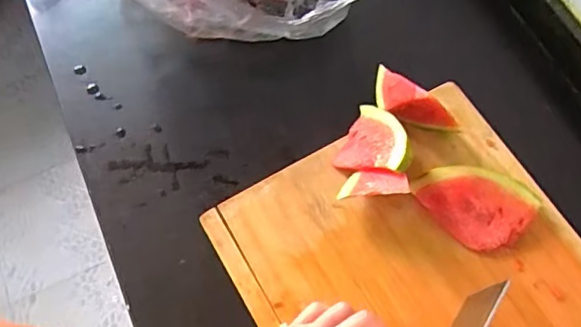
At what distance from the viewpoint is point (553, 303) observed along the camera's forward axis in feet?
1.606

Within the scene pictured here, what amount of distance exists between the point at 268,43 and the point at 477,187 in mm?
282

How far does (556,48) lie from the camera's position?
788mm

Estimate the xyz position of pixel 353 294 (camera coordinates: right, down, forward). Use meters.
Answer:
(0.057, 0.119, 0.499)

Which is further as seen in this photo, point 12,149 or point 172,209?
point 12,149

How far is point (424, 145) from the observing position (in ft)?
1.824

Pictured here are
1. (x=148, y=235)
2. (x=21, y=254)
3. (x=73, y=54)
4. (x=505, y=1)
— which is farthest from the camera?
(x=21, y=254)

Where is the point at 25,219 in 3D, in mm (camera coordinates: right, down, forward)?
(-688, 144, 1433)

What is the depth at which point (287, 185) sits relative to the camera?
54.3 centimetres

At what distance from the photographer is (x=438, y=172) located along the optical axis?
0.523 metres

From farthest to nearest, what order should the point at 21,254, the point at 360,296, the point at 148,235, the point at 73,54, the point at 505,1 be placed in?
the point at 21,254 > the point at 505,1 > the point at 73,54 > the point at 148,235 > the point at 360,296

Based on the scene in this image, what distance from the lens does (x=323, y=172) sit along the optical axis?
54.7 cm

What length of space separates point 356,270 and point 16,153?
1292 millimetres

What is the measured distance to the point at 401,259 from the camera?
50.3cm

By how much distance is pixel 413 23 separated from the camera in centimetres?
76.9

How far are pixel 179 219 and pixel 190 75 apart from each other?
17.7 cm

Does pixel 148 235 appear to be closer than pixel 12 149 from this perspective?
Yes

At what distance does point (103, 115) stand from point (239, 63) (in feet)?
0.538

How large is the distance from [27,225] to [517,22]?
124.5 centimetres

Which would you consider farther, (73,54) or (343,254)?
(73,54)

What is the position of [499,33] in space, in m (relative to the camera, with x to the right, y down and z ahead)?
(0.299, -0.186, 0.787)

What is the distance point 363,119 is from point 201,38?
21.9cm

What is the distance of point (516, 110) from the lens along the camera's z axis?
0.873 meters
